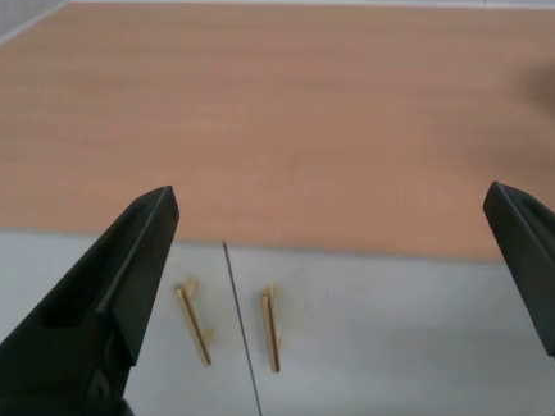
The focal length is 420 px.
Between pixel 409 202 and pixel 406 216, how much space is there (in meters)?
0.02

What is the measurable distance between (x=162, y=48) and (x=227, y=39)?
100mm

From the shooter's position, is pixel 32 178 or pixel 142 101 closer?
pixel 32 178

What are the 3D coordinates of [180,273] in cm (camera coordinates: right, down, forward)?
(-9.3, 6.3, 40.5)

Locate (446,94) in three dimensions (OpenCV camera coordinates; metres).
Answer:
(0.211, -0.142, 0.506)

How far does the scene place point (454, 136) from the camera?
1.427ft

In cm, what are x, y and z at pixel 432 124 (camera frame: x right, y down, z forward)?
(17.2, -9.2, 45.2)

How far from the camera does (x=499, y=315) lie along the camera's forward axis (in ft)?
1.31

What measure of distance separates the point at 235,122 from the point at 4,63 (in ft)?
1.30

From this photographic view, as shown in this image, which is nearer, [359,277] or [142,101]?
[359,277]

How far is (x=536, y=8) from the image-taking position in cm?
73.2

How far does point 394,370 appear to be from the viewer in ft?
1.71

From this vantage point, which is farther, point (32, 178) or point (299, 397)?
point (299, 397)

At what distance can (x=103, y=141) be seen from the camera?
1.488ft

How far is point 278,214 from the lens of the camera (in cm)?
35.5

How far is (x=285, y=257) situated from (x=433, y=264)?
0.425 feet

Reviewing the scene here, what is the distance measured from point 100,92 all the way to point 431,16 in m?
0.56

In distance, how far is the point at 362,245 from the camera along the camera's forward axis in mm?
329

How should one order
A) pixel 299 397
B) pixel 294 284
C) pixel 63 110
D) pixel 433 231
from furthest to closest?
1. pixel 299 397
2. pixel 63 110
3. pixel 294 284
4. pixel 433 231

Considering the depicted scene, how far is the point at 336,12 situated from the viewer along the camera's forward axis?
74.8 cm

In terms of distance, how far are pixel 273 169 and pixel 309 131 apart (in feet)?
0.25

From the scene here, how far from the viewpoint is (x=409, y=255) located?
0.33m

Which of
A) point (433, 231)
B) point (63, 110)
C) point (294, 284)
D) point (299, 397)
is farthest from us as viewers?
point (299, 397)
